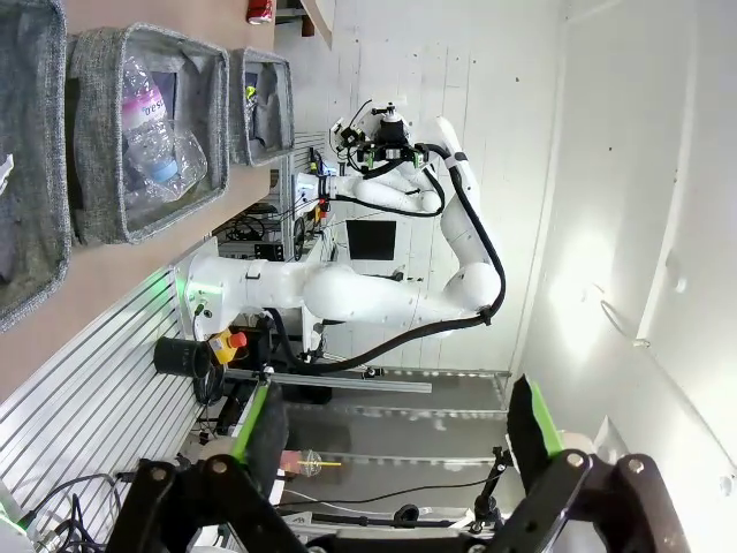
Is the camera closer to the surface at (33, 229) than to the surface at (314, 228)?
Yes.
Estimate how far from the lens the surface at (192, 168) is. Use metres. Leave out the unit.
0.54
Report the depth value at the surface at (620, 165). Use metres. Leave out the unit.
2.25
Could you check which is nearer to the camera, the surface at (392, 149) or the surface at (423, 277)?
surface at (392, 149)
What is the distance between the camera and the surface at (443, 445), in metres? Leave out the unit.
3.16
